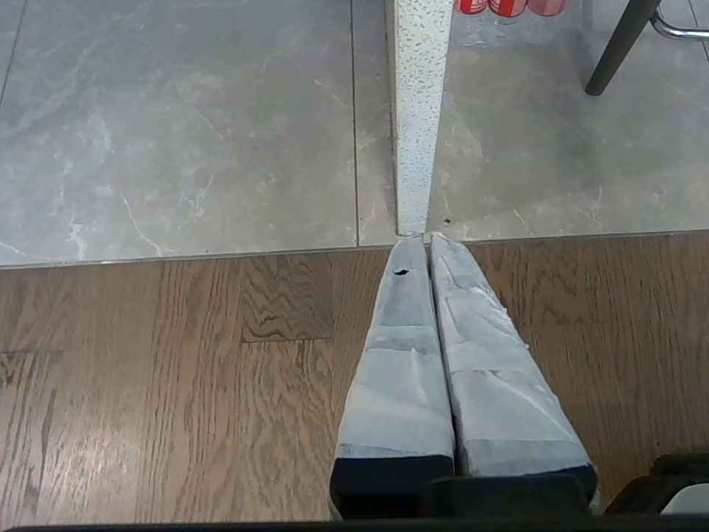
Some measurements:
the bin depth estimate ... not found
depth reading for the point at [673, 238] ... 68.6 cm
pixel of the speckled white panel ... [419, 111]
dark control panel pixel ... not in view
